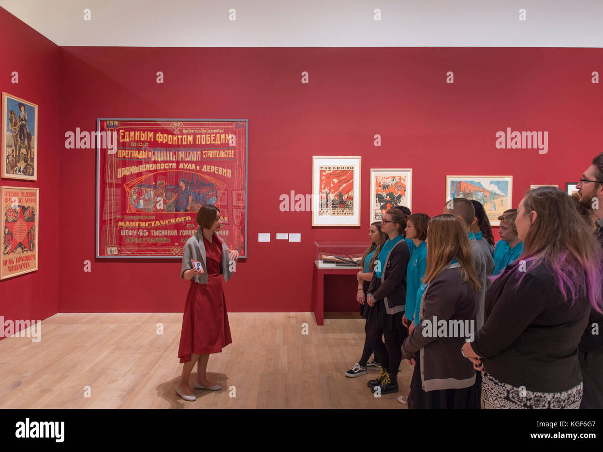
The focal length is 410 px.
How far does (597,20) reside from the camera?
7.19 metres

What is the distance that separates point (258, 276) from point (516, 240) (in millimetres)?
4120

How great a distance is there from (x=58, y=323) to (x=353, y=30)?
670 cm

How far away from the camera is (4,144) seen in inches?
211

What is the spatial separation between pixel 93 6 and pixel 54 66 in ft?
4.22

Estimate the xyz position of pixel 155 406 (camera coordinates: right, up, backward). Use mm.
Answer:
(-1278, -1584, -3642)

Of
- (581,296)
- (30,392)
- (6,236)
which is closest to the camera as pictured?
(581,296)

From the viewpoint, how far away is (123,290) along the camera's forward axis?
22.4ft

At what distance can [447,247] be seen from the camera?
2413mm

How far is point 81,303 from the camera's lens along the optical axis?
22.3 ft

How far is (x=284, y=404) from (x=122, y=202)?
4.54 metres

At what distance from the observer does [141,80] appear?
6.75 metres

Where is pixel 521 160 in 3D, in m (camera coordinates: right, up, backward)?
(3.70, 1.11, -6.94)

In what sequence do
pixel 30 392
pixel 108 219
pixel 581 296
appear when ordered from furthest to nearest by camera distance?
pixel 108 219
pixel 30 392
pixel 581 296

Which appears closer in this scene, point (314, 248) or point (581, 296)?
point (581, 296)

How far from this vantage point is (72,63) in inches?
264

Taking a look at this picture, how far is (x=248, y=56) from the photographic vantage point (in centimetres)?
682

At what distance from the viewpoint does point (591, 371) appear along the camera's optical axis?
221 centimetres

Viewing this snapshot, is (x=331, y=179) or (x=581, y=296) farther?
(x=331, y=179)

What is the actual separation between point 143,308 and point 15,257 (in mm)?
1980

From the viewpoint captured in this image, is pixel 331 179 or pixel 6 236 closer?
pixel 6 236

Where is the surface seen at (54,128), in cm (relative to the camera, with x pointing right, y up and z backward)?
(-391, 155, -661)

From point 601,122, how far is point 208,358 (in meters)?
7.28
